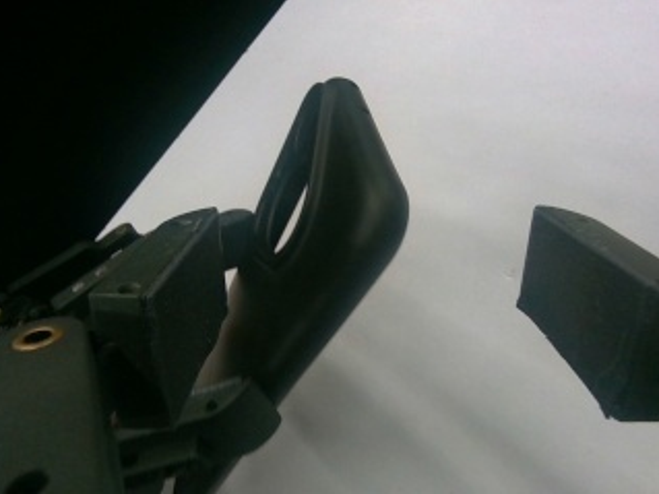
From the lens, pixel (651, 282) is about 6.8 centimetres away.
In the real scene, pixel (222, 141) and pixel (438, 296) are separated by 29.4 centimetres, point to point.
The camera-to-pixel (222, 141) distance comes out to 44.2 centimetres.
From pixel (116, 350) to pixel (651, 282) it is 8.4 centimetres.
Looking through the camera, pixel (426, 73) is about 32.8 centimetres away.
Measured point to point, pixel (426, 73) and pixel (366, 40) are 9.3 centimetres apart.
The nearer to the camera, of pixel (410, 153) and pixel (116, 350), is pixel (116, 350).
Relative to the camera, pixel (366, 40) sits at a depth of 39.3 centimetres.
